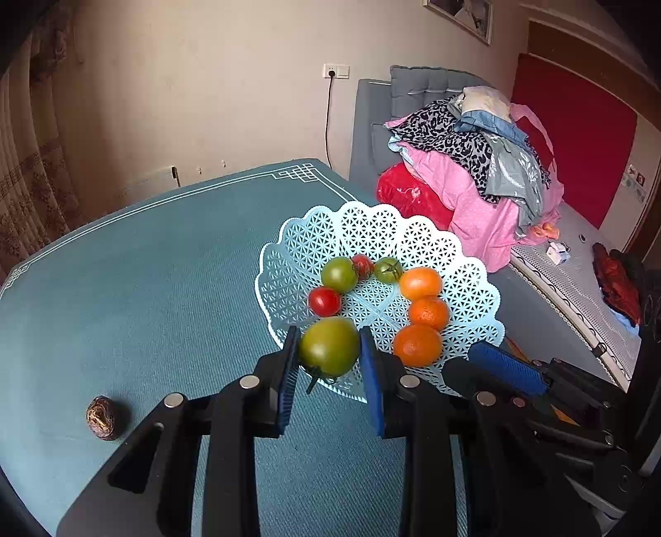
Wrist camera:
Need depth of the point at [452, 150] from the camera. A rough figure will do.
about 101 centimeters
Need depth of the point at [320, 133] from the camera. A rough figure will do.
about 139 centimeters
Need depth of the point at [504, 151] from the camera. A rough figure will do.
about 82 centimeters
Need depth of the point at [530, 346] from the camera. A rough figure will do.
about 84 centimeters
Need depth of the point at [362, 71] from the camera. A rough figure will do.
about 120 centimeters
